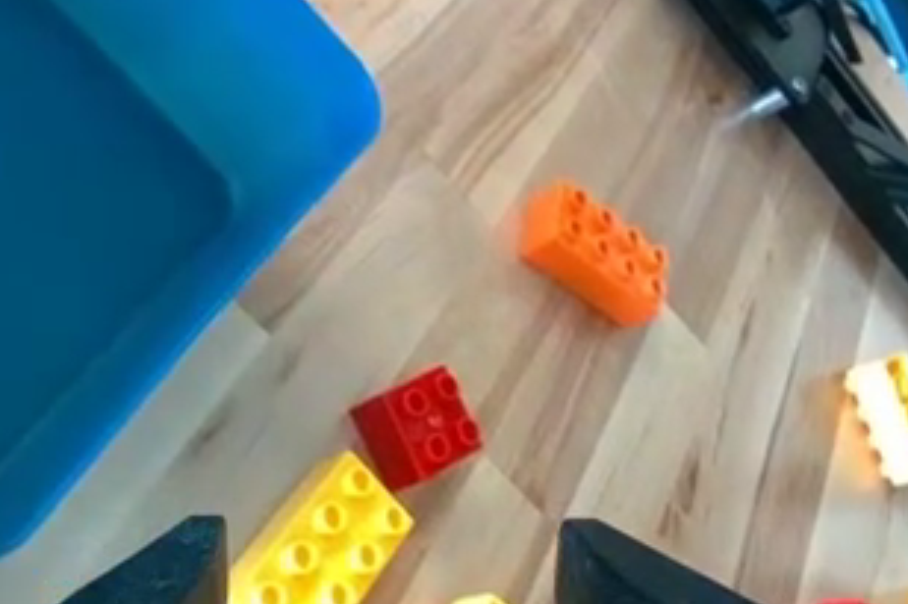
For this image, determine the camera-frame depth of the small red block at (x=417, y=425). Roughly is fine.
approx. 12 inches

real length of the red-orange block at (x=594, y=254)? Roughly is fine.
approx. 3 inches

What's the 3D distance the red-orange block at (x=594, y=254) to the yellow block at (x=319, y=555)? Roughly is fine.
approx. 7 inches

